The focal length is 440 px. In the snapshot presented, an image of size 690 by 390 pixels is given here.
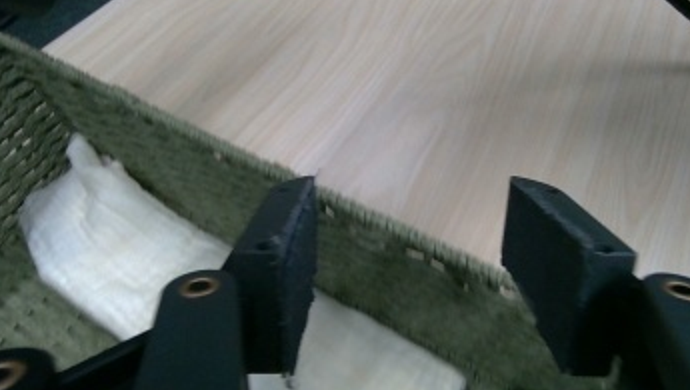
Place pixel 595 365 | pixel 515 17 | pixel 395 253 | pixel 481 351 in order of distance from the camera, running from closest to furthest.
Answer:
pixel 595 365 → pixel 395 253 → pixel 481 351 → pixel 515 17

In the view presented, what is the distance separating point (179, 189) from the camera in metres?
0.275

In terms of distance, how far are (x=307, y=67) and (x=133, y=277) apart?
0.229 meters

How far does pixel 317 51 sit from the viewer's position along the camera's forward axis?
1.340 feet

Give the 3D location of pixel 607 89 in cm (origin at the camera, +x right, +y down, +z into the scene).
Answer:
(23.4, -9.5, 36.9)

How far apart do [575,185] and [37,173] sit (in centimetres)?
38.5

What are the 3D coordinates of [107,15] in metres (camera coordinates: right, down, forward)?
(-0.242, -0.184, 0.453)

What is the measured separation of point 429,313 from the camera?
215mm

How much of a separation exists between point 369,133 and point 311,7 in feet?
0.584

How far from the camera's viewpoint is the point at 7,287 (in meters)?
0.297

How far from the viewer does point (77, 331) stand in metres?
0.280

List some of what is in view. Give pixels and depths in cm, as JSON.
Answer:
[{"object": "green woven basket", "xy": [11, 115], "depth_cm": 27.8}, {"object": "white cloth", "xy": [121, 245], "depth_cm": 28.2}]

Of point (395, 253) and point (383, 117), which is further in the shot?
point (383, 117)

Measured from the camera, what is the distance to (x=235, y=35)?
1.398 feet

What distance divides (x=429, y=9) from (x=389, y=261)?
1.095 feet

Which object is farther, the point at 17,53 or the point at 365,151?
the point at 365,151

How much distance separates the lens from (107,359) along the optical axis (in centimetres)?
6.5

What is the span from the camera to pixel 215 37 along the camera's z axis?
0.426m
